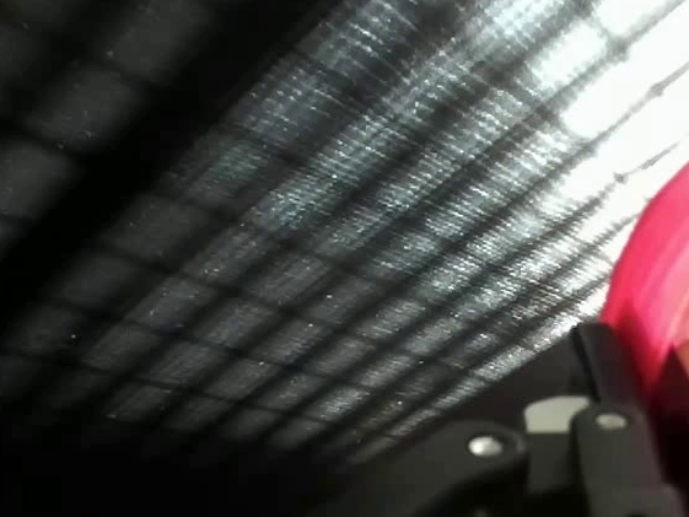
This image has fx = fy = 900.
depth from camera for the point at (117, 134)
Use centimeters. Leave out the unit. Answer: 41.6
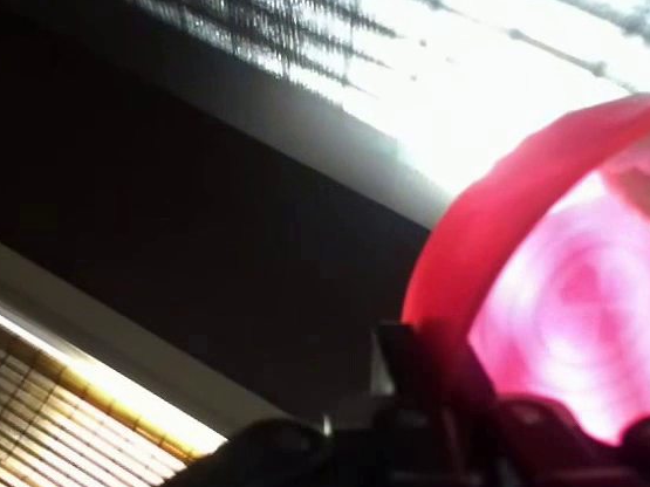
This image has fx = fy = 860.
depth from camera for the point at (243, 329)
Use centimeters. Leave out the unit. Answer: 129.1
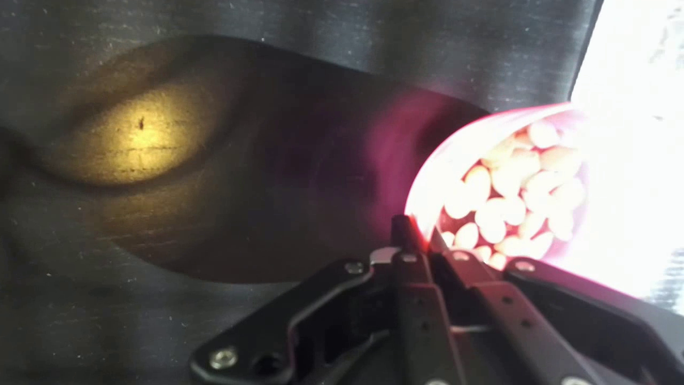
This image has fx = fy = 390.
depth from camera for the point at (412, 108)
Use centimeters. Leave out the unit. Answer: 18.3
